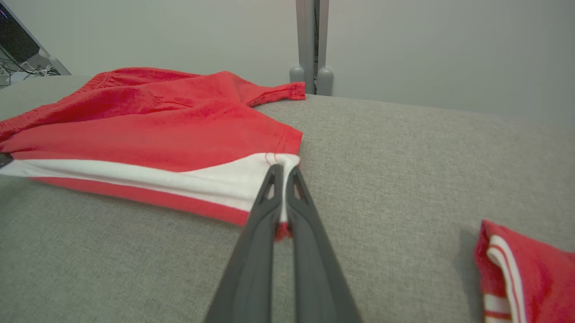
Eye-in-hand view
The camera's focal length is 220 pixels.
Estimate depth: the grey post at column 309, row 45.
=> 49.6 cm
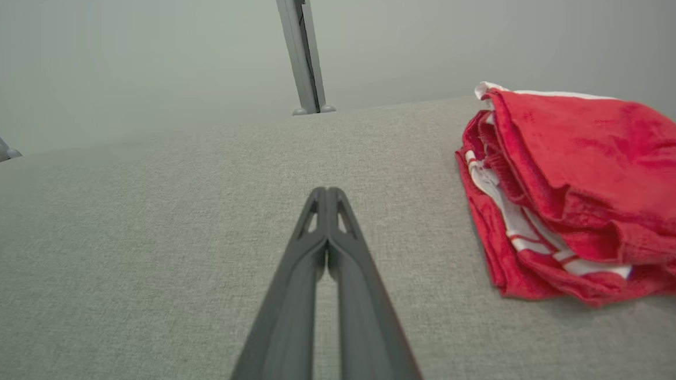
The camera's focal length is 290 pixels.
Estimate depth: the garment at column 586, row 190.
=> 14.7 cm
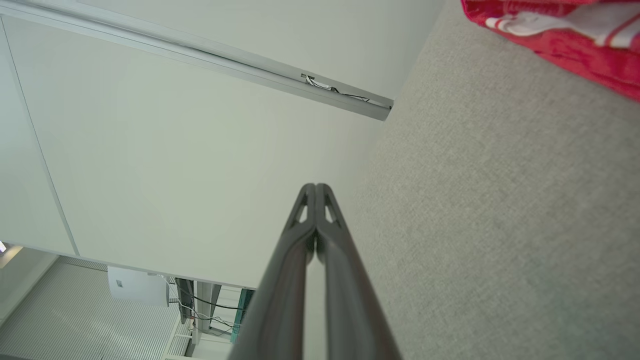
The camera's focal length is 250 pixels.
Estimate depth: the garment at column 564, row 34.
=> 12.7 cm
